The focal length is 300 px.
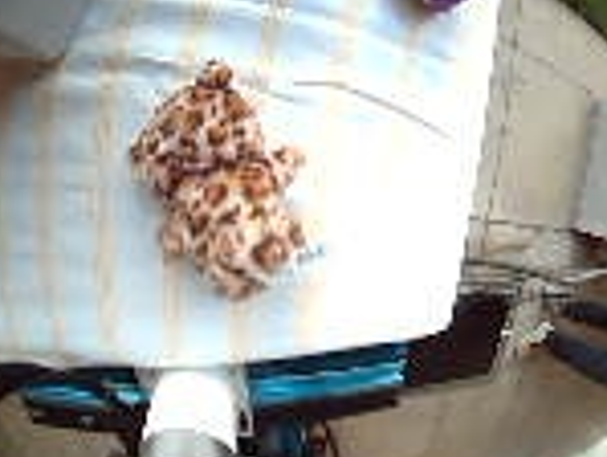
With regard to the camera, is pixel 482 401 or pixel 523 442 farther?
pixel 523 442

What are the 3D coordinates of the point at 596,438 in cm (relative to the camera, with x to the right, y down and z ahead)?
(329.0, 264.0, 202.2)

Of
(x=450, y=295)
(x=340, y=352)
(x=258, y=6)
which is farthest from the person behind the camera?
(x=340, y=352)

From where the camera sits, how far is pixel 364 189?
0.924 ft

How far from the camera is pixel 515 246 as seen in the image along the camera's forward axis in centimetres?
120.2

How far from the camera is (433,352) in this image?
69.0 centimetres

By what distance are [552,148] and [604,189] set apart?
0.387 meters

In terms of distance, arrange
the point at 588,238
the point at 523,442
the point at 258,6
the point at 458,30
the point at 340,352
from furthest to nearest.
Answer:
the point at 523,442 > the point at 588,238 > the point at 340,352 > the point at 458,30 > the point at 258,6

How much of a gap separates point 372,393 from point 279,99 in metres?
0.398

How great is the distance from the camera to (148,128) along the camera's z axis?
20.1 centimetres

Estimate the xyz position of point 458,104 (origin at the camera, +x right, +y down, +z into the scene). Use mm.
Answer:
(150, -133, 276)

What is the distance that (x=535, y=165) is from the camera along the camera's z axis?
113.1 centimetres

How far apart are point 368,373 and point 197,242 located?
1.066ft

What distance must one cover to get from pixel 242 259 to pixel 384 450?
167.8cm

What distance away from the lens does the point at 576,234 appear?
1.260 meters

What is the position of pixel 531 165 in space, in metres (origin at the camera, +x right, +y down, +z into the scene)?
(1.015, -0.315, 1.130)

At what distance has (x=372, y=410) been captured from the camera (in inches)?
16.43

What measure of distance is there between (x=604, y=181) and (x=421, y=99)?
1.594 meters

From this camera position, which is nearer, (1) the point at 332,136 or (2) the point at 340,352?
(1) the point at 332,136

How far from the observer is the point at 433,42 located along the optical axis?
0.260 metres

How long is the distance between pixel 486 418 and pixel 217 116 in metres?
2.061

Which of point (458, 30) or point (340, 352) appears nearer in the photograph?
point (458, 30)

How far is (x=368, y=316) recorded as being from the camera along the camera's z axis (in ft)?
1.017
